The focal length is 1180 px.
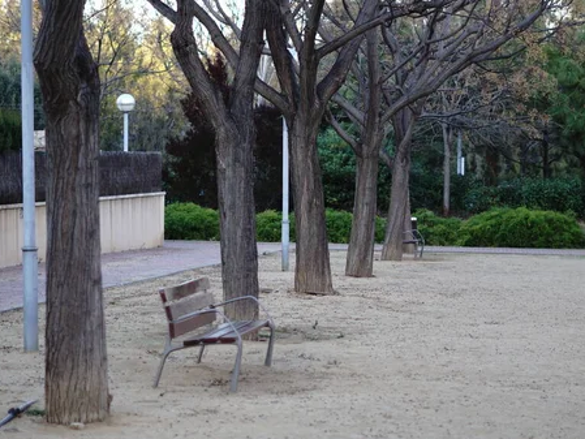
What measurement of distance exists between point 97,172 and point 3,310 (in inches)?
296

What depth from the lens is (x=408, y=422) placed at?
820cm

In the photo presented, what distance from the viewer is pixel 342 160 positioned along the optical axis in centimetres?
4037

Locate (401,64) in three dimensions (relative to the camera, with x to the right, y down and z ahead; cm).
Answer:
(194, -275, 2094)

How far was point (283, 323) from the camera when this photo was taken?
46.6 ft

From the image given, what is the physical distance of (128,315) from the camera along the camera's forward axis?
14892 mm

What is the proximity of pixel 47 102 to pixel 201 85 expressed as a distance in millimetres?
5082

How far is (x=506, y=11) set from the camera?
2131 cm

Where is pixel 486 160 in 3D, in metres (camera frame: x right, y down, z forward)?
(7.86, -2.37, 47.84)

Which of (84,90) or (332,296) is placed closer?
(84,90)

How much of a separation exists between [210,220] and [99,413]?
2672cm

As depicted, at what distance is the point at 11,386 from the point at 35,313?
1990 millimetres

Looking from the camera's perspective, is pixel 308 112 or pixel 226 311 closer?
pixel 226 311

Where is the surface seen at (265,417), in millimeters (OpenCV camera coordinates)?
(-191, 1382, 8250)

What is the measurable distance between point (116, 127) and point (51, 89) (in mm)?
42204

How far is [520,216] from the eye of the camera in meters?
33.0

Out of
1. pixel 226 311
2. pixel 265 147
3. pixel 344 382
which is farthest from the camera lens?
pixel 265 147

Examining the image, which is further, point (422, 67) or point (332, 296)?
point (422, 67)

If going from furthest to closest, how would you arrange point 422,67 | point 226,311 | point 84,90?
point 422,67
point 226,311
point 84,90

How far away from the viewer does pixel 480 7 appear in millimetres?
30529

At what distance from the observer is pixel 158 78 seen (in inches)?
2136

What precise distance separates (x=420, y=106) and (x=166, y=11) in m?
11.5

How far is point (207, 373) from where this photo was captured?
33.6ft
